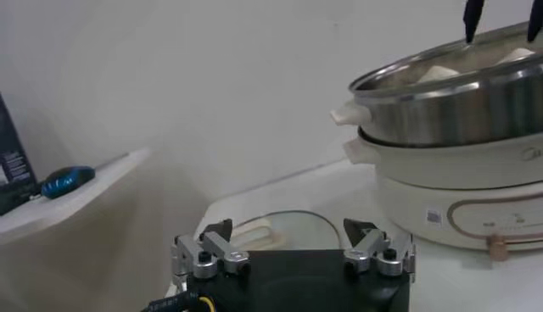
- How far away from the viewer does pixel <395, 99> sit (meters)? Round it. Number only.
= 0.31
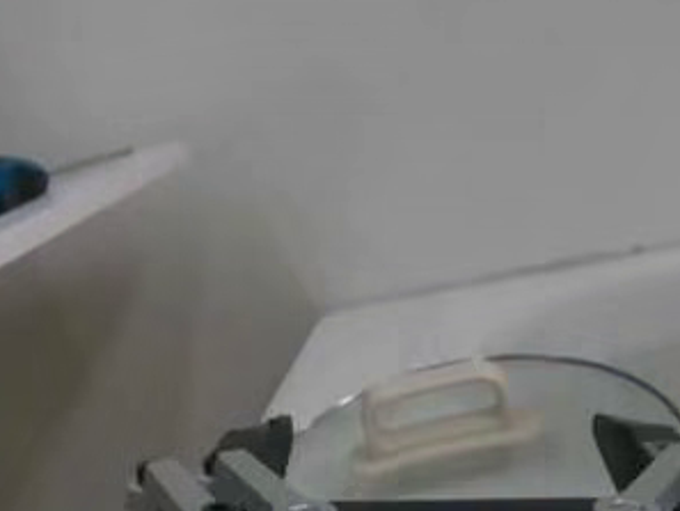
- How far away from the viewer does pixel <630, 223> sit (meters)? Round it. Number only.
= 0.70
